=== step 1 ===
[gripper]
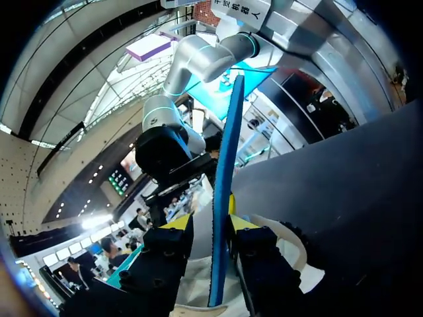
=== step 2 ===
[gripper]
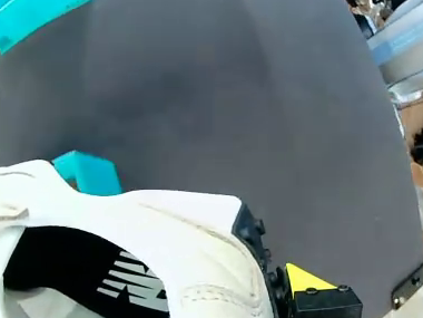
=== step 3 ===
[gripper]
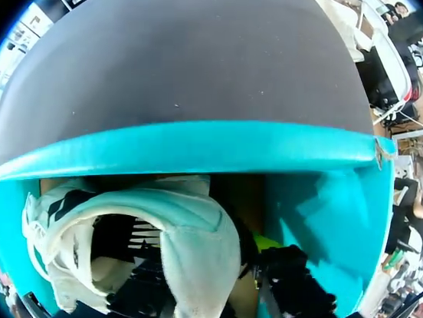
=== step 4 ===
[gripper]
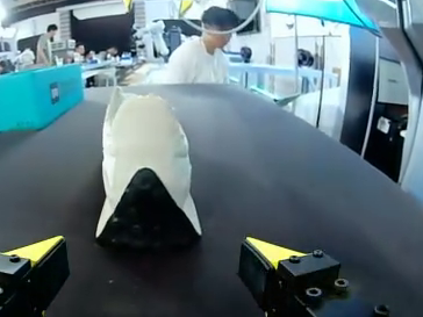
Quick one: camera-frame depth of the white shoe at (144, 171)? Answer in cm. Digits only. 16
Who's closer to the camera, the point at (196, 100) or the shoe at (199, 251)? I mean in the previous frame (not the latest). shoe at (199, 251)
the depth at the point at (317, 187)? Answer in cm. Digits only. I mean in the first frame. 22
